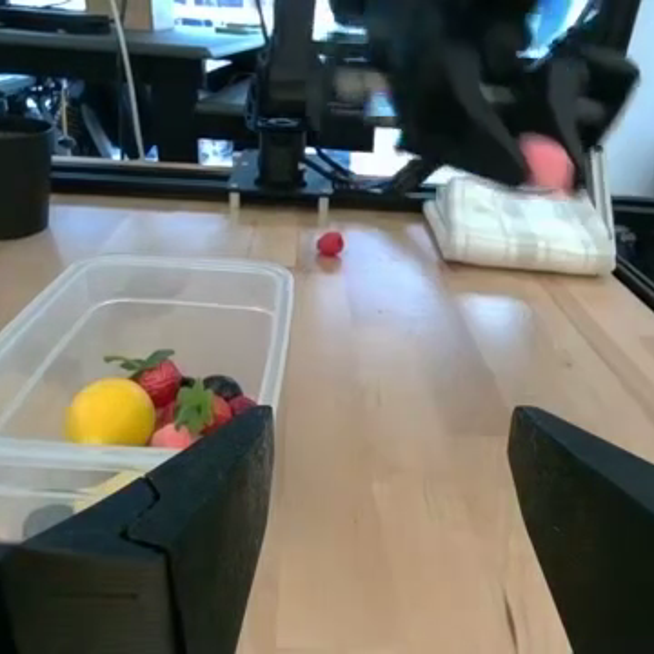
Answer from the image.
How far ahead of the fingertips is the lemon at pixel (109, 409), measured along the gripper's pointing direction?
That'd be 0.152m.
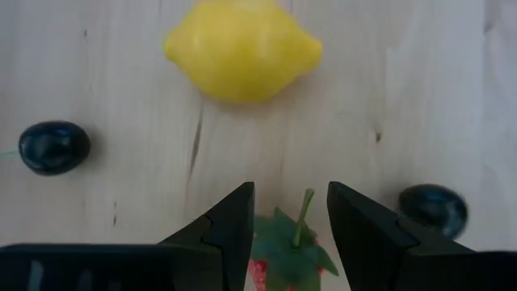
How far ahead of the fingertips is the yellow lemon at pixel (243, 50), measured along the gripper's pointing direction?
That'd be 0.005m.
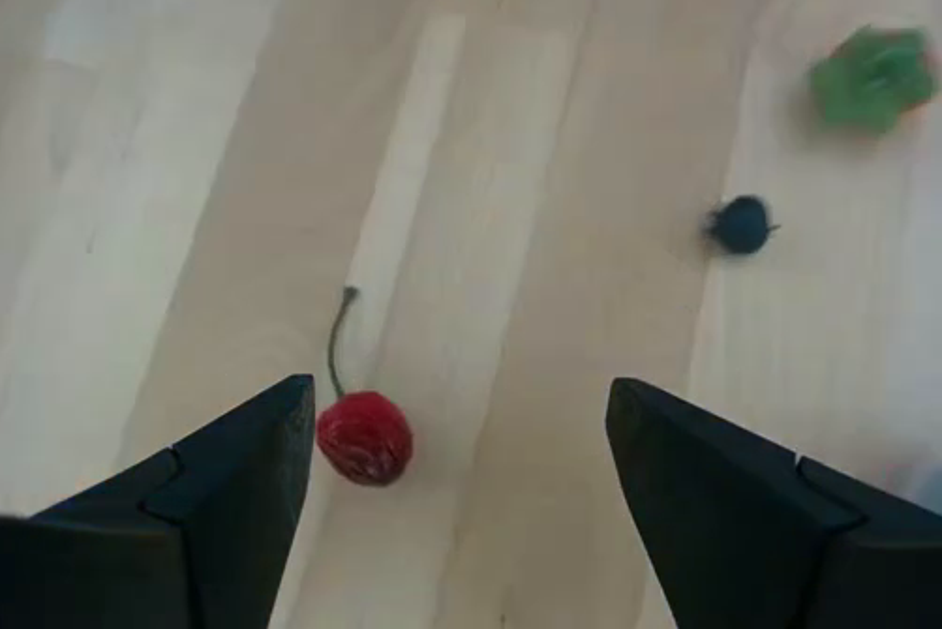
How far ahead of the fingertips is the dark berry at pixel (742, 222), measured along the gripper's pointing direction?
That'd be 0.056m.
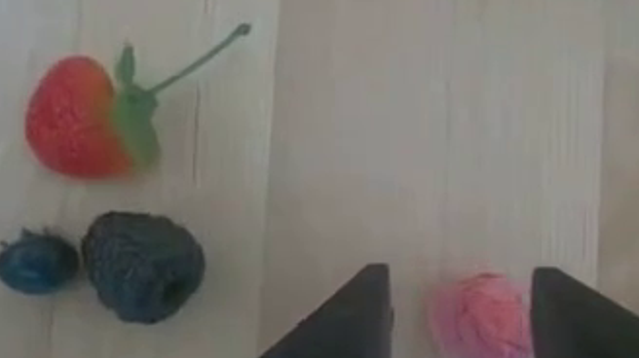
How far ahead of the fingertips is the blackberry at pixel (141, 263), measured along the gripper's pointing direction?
That'd be 0.027m.
